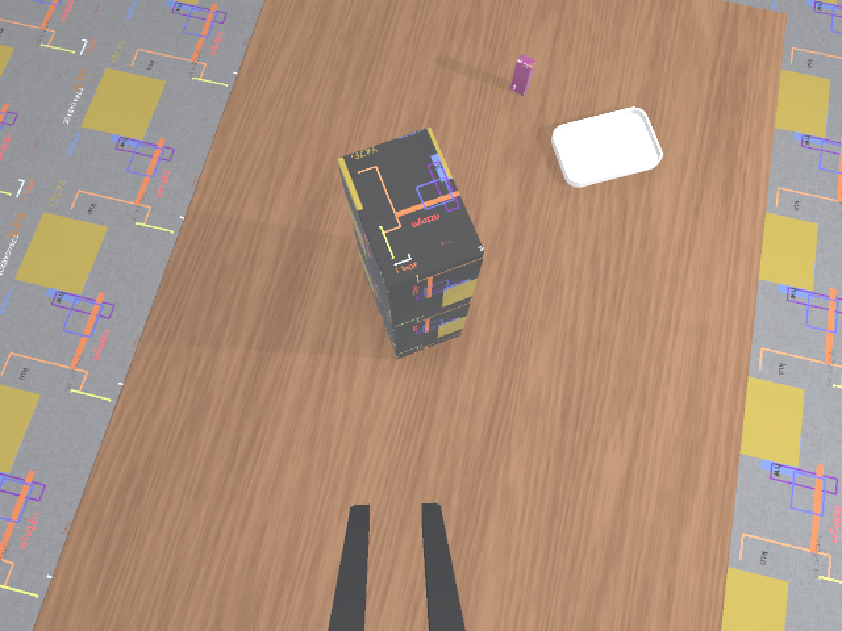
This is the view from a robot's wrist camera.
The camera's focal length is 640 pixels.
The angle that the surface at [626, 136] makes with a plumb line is 90 degrees.
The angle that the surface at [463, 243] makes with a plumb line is 90 degrees.
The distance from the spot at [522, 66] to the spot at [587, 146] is 11.7 centimetres.
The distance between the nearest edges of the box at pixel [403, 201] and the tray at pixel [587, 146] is 18.0 centimetres.
